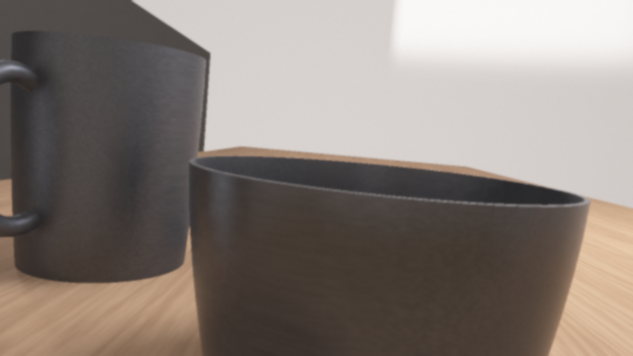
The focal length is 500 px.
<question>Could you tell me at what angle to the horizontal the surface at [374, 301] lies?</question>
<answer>83 degrees.</answer>
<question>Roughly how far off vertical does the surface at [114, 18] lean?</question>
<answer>0 degrees.</answer>
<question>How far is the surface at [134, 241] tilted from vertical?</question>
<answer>3 degrees.</answer>
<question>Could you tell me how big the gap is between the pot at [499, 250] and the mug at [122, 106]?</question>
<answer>2.9 inches.</answer>
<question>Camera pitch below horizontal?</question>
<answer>5 degrees.</answer>
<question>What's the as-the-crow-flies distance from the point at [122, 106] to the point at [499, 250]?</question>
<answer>7.6 inches.</answer>
